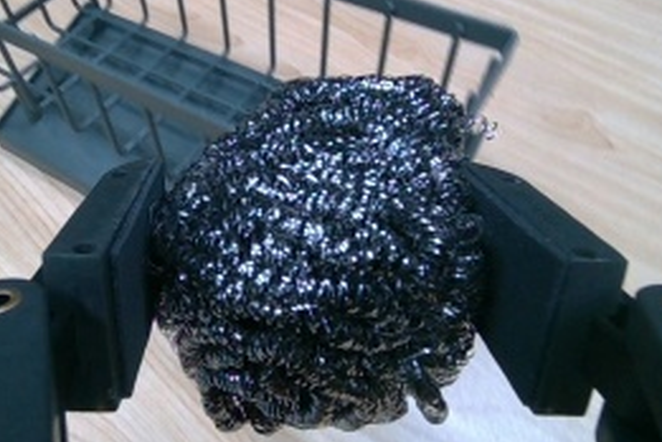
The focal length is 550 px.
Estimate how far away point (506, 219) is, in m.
0.081
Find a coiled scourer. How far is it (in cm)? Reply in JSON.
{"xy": [320, 257], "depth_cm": 7.4}
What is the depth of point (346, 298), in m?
0.072
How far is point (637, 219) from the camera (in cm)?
26.0
